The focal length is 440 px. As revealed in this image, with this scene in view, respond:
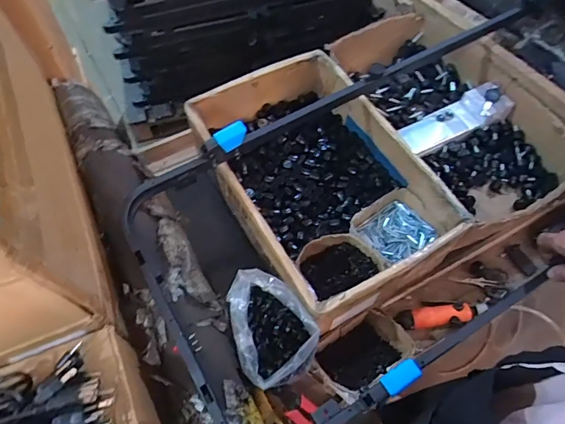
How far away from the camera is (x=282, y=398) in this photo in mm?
828

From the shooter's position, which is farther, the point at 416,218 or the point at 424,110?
the point at 424,110

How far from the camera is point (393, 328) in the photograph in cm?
84.4

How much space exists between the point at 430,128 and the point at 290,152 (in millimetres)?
315

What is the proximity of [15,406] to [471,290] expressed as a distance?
832 millimetres

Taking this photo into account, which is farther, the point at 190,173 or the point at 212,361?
the point at 190,173

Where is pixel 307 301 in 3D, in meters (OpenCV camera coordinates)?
(0.041, 0.144, 0.711)

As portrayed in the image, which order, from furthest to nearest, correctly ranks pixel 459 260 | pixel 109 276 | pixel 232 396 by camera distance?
pixel 459 260 → pixel 109 276 → pixel 232 396

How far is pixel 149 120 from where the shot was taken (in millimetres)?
1908

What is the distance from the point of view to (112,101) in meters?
2.047

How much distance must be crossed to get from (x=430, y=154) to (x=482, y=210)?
0.171 meters

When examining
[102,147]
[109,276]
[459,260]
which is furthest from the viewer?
[459,260]

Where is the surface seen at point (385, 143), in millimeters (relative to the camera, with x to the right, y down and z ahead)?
(214, -142, 912)

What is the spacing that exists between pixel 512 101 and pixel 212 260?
82.6cm

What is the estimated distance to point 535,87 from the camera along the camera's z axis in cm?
92.3

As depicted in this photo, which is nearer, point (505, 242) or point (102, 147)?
point (102, 147)

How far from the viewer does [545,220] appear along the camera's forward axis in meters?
0.974

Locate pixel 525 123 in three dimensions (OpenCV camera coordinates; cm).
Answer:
(53.1, -19.4, 96.3)

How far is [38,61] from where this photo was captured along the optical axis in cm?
87.4

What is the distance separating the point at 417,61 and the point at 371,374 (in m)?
0.608

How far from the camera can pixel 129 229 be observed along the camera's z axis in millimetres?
729

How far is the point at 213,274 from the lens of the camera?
1227 mm

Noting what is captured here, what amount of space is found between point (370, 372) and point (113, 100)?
5.772 ft
